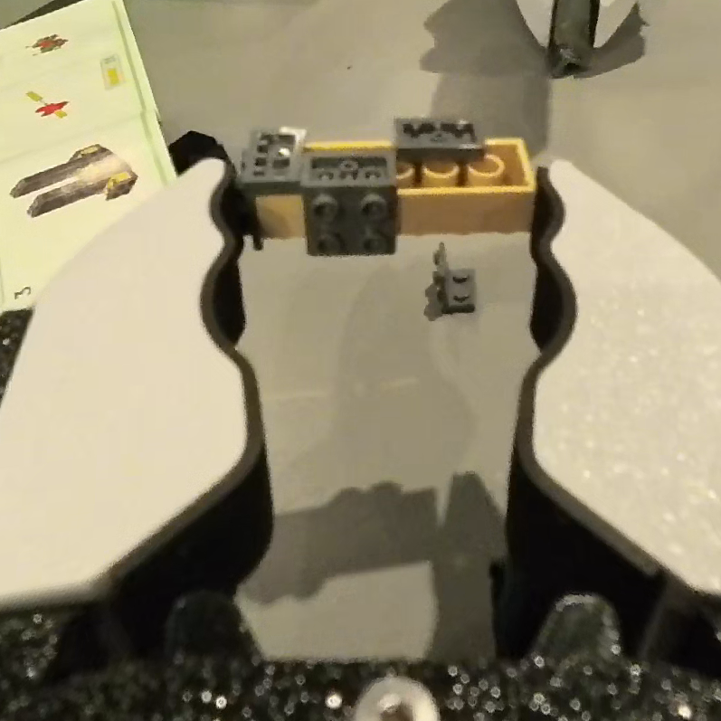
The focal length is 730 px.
1. what's the gap in depth from the spot at (102, 553) to the tan brick assembly near (460, 189)
No need to be exact.
49 mm
2. Tell me if the spot at (615, 137) is farther away than the spot at (662, 251). Reply YES or NO.
YES
3. Quick one: depth of the spot at (312, 50)? No need to be exact.
365 mm
4. How far off is the spot at (92, 468) from whoever took this picture? No need to be exact.
76 mm
5. Find the depth of the spot at (581, 484). No need to be exact.
74 mm
